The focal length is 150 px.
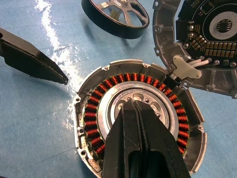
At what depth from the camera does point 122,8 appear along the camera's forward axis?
17.2 centimetres

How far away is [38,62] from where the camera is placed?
11.6 cm

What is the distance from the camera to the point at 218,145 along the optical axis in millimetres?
144

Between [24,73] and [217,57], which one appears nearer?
[217,57]

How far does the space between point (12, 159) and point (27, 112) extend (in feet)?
0.123

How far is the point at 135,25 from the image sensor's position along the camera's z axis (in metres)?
0.204

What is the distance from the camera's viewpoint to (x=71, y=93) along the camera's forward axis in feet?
0.466

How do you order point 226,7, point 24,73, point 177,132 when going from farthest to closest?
point 24,73, point 177,132, point 226,7

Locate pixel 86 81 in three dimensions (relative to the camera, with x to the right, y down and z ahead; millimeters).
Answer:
(-23, -6, 111)

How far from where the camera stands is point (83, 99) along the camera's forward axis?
113 mm

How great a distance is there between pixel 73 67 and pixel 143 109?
10.2cm

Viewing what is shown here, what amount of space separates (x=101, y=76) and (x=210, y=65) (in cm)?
8.1

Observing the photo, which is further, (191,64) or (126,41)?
(126,41)

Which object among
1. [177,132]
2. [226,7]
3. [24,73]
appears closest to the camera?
[226,7]

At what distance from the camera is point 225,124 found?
15.6cm

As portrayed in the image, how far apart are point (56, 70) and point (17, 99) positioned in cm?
4.6

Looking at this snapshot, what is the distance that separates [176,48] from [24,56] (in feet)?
0.387

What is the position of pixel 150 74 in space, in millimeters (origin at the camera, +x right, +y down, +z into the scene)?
(31, -13, 132)

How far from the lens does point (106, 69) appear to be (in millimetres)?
121

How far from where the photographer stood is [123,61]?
123 millimetres

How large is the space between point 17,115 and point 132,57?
0.133 meters

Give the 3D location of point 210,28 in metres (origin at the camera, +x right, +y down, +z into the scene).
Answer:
(0.062, -0.040, 0.095)

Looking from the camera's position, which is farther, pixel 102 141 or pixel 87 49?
pixel 87 49
